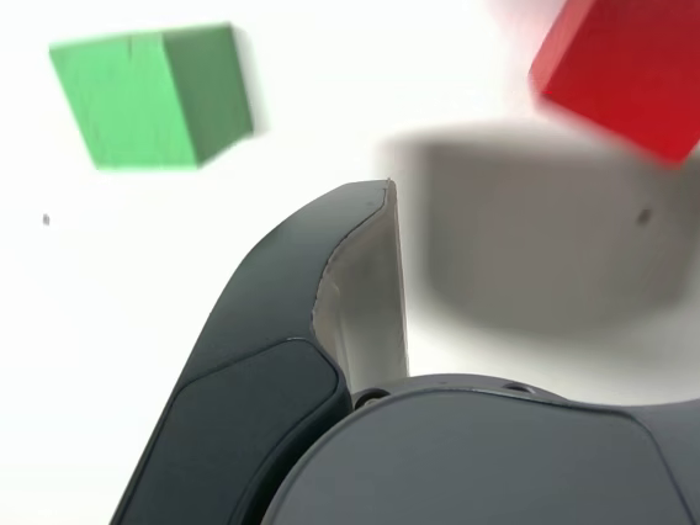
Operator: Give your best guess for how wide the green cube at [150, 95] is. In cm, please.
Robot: About 5.5 cm.
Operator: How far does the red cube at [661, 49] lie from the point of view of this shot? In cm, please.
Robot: About 10.7 cm.
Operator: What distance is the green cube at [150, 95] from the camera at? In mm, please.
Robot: About 142 mm.
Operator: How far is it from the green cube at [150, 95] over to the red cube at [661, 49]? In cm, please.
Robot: About 13.6 cm.
